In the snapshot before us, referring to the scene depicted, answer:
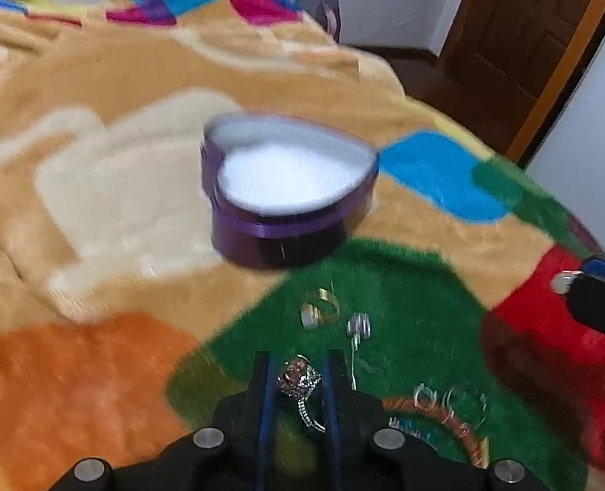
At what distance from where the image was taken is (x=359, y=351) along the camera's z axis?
16.4cm

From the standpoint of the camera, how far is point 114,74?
0.253 metres

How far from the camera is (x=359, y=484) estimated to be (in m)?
0.067

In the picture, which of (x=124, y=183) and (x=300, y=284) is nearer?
(x=300, y=284)

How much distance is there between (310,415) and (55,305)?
115 millimetres

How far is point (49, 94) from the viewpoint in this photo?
0.760 ft

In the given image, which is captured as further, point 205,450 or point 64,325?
point 64,325

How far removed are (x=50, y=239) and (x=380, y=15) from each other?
1948 millimetres

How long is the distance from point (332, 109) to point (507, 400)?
0.243 meters

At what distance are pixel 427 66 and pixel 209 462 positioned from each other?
2.338 metres

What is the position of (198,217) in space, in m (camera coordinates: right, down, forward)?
(-0.056, -0.015, 0.205)

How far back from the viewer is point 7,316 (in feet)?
0.396

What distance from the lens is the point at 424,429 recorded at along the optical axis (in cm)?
14.0

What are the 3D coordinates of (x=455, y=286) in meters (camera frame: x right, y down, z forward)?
(0.080, 0.021, 0.193)

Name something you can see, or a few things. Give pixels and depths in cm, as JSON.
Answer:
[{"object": "blanket", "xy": [57, 211], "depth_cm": 18.4}]

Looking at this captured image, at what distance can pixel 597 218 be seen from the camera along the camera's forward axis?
0.939 metres

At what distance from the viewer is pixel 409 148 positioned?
0.287 meters

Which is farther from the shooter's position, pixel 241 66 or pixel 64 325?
pixel 241 66
